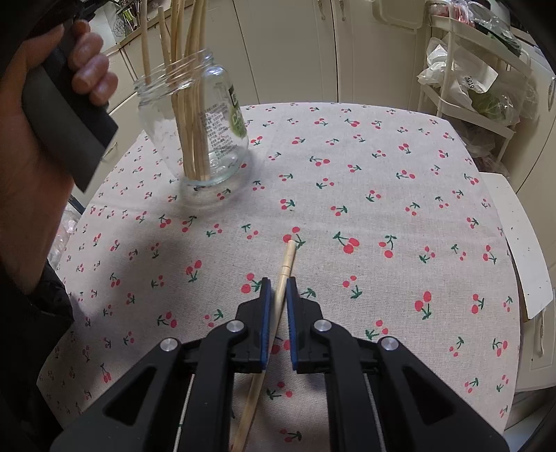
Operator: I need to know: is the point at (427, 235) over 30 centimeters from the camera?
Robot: Nope.
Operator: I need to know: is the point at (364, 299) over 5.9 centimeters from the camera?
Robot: Yep.
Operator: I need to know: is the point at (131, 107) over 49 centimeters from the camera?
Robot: Yep.
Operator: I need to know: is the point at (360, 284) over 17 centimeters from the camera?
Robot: Nope.
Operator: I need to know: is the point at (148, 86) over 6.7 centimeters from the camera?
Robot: Yep.
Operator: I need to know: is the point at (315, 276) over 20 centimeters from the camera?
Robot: Nope.
